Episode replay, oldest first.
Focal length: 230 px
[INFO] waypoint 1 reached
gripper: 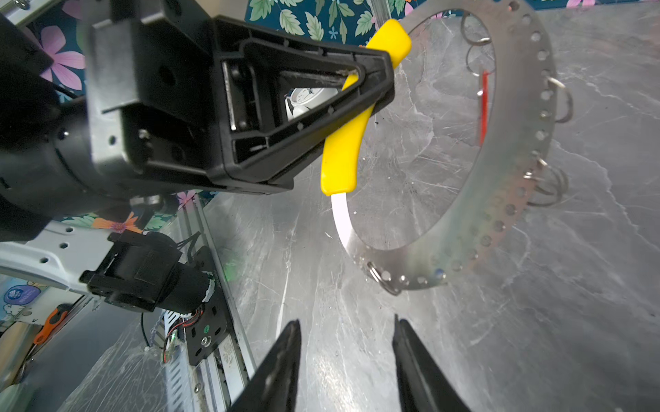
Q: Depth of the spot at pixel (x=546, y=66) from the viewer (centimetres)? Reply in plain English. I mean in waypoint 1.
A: Along the camera's viewing axis, the spot at pixel (x=546, y=66) is 9.0 centimetres out.
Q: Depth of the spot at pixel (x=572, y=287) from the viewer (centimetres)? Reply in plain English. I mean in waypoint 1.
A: The z-distance from the camera to the spot at pixel (x=572, y=287) is 20.3 centimetres.
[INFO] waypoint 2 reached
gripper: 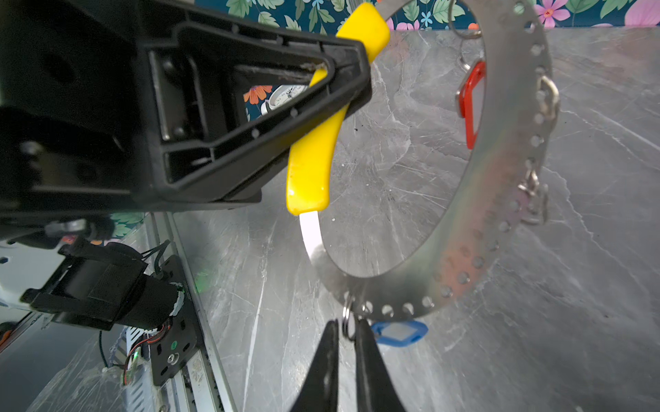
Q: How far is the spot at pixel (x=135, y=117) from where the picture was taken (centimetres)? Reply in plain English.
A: Looking through the camera, the spot at pixel (x=135, y=117) is about 7.3 centimetres away.
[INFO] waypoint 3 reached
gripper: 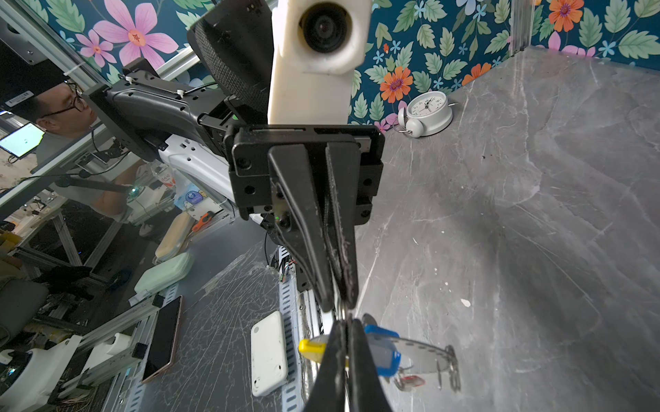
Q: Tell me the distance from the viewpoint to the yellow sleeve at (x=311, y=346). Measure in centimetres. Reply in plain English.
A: Looking through the camera, the yellow sleeve at (x=311, y=346) is about 8.0 centimetres away.
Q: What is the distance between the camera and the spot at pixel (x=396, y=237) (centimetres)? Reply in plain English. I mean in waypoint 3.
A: The spot at pixel (x=396, y=237) appears at a camera distance of 46.0 centimetres.
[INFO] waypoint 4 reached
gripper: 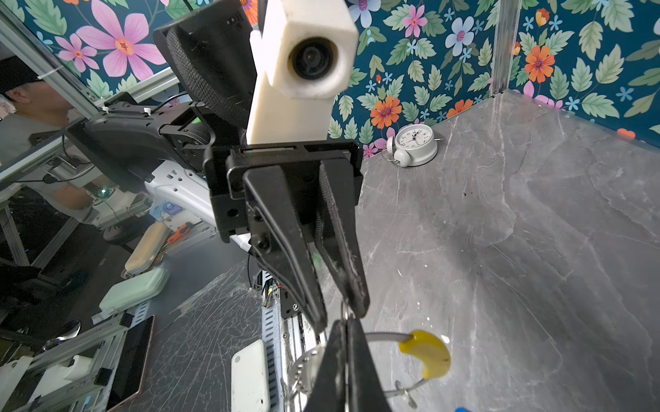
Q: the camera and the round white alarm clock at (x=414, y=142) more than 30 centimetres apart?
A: Yes
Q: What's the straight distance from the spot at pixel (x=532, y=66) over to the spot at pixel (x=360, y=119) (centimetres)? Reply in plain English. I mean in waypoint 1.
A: The real-world distance between the spot at pixel (x=532, y=66) and the spot at pixel (x=360, y=119) is approximately 7.1 centimetres.
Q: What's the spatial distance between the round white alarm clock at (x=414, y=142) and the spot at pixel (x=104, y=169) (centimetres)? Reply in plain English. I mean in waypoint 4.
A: The estimated distance from the spot at pixel (x=104, y=169) to the round white alarm clock at (x=414, y=142) is 61.5 centimetres.
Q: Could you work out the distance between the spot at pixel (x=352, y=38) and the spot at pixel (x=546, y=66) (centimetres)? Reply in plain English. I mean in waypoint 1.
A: In the real scene, the spot at pixel (x=352, y=38) and the spot at pixel (x=546, y=66) are separated by 74.5 centimetres, point to point.
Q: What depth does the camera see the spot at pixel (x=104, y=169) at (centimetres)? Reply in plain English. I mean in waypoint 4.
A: The depth of the spot at pixel (x=104, y=169) is 33.4 centimetres.
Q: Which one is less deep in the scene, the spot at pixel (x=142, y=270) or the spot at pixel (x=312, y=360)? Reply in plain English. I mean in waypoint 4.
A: Between the spot at pixel (x=312, y=360) and the spot at pixel (x=142, y=270), the nearer to the camera turns out to be the spot at pixel (x=312, y=360).
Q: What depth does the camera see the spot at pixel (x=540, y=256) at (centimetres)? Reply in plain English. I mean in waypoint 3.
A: The estimated depth of the spot at pixel (x=540, y=256) from the camera is 33.8 centimetres.
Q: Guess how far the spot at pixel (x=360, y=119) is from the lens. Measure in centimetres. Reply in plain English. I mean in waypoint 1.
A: The spot at pixel (x=360, y=119) lies at roughly 10.7 centimetres from the camera.
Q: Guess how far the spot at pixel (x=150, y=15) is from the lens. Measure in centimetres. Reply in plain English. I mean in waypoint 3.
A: Relative to the camera, the spot at pixel (x=150, y=15) sits at a depth of 48.8 centimetres.
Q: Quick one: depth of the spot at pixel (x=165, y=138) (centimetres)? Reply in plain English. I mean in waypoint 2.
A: The distance between the lens and the spot at pixel (x=165, y=138) is 7.2 centimetres.
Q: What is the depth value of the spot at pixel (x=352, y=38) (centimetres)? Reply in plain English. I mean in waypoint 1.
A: Along the camera's viewing axis, the spot at pixel (x=352, y=38) is 70.8 centimetres out.
